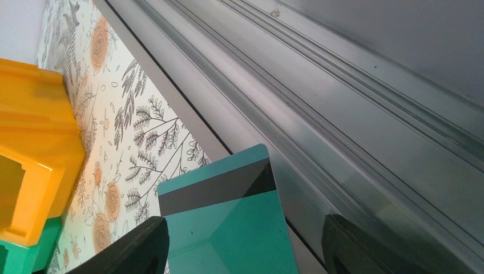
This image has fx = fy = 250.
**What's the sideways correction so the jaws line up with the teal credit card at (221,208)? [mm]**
Left by 12 mm

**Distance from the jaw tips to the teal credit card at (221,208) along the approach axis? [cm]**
1.5 cm

